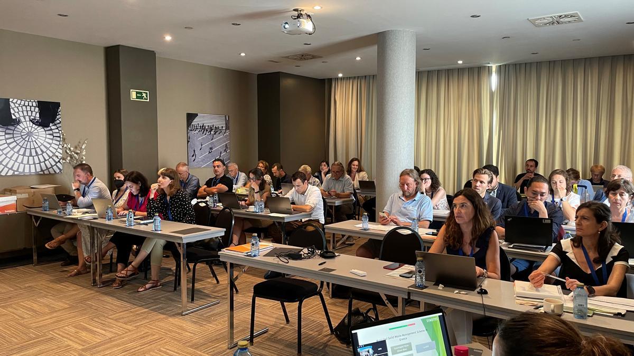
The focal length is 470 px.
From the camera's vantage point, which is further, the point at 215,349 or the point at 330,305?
the point at 330,305

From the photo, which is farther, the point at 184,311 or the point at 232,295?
the point at 184,311

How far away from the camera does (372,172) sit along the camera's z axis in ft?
38.8

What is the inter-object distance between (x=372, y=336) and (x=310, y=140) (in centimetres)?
1022

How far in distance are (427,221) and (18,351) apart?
13.2ft

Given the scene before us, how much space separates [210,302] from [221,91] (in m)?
6.15

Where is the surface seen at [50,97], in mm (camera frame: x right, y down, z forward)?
(-4135, -1257, 7301)

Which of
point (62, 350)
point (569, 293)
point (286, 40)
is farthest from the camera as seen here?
point (286, 40)

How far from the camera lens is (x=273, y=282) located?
12.8ft

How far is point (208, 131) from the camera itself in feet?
32.4

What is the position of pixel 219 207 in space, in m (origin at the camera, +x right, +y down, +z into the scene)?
(-1.48, 0.45, 7.11)

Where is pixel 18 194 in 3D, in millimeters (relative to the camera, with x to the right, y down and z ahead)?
(-4207, 238, 6625)

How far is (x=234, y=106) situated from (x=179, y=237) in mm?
6348

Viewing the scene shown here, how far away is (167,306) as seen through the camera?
193 inches

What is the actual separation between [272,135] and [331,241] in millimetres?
5530

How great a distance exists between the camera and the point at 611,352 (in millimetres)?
966

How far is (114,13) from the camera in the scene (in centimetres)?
596

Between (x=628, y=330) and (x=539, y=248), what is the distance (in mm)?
2003

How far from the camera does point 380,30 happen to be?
6941 mm

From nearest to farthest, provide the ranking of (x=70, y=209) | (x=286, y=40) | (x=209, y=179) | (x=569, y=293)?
(x=569, y=293) → (x=70, y=209) → (x=286, y=40) → (x=209, y=179)

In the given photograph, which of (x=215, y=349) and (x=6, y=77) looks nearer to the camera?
(x=215, y=349)

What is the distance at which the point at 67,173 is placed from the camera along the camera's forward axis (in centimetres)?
757

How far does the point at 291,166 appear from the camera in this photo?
36.5 feet
